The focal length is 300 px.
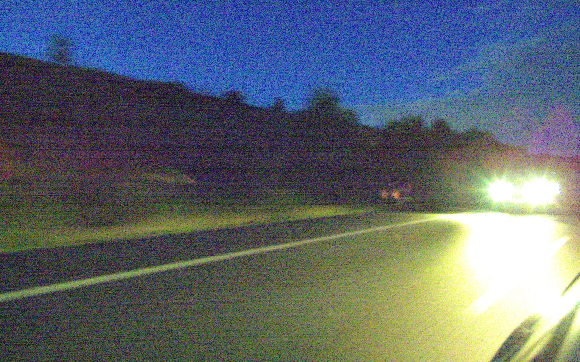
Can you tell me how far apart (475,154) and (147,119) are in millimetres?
48356

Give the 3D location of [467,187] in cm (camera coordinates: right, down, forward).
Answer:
(1723, 93, 2845)

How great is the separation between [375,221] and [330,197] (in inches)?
297

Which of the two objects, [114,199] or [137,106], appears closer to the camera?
[114,199]

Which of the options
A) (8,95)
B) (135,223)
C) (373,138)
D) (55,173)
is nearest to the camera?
(135,223)

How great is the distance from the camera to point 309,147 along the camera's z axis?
25.5 m

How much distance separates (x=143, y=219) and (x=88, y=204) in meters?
3.35

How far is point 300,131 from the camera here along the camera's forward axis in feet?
99.9

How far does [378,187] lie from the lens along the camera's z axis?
909 inches

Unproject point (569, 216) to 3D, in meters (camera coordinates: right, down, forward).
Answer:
(11.58, 1.52, 12.23)

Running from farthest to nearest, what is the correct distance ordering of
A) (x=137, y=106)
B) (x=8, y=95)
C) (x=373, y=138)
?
(x=373, y=138) > (x=137, y=106) > (x=8, y=95)

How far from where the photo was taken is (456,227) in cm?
906

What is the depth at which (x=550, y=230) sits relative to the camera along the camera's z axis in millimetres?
8756

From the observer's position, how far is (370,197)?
66.4ft

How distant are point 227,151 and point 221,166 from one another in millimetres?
2425

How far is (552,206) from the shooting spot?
14425 millimetres

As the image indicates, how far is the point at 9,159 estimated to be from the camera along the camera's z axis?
11.2 metres

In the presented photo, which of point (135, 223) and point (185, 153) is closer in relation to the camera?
point (135, 223)

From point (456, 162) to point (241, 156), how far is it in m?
34.2

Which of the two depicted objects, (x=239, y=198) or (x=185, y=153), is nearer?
(x=239, y=198)

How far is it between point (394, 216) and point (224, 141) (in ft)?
40.8

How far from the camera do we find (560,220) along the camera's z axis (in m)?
10.9

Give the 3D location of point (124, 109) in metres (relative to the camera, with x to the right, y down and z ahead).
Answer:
(-10.37, -4.20, 19.19)
